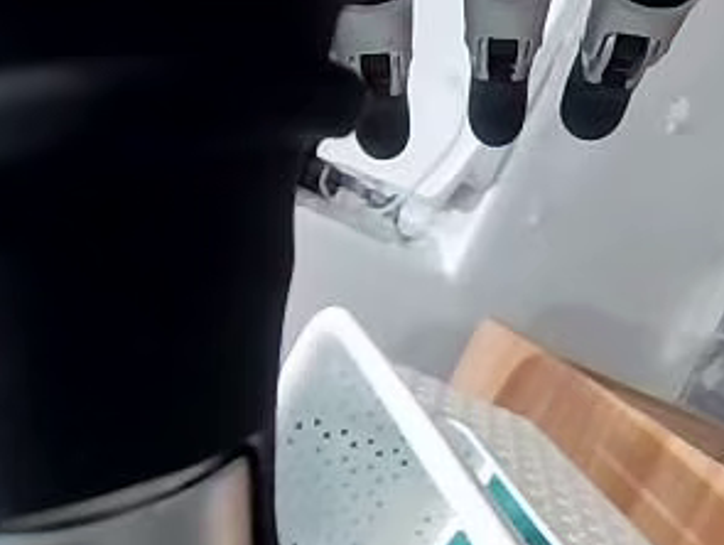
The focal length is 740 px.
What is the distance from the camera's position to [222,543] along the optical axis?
0.352 ft

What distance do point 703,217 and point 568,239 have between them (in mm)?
192

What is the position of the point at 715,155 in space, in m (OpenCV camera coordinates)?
(0.396, -0.131, 0.805)

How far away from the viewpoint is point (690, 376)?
0.856 metres

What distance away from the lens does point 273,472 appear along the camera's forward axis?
0.120 m

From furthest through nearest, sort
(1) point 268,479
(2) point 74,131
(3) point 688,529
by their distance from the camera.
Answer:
(3) point 688,529, (1) point 268,479, (2) point 74,131

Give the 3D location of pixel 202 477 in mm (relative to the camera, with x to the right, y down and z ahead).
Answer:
(-21, 27, 100)

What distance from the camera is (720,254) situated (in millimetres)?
839

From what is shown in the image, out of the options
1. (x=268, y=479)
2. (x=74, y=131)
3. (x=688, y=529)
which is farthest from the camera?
(x=688, y=529)

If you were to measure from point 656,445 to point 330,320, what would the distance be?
188 mm

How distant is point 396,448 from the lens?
42.8 cm

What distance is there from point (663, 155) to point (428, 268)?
300 millimetres

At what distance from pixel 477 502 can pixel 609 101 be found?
0.148 m

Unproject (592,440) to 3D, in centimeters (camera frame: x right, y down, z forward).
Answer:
(13.6, 9.9, 42.6)

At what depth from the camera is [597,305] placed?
0.785 m

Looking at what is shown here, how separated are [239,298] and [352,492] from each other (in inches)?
14.18

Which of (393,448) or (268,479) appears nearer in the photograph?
(268,479)

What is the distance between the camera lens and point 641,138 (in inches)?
29.89

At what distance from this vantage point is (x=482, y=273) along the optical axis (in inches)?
27.98

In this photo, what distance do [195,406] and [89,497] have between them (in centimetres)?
1.6

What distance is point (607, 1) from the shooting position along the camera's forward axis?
16.1cm

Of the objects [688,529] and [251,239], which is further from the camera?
[688,529]
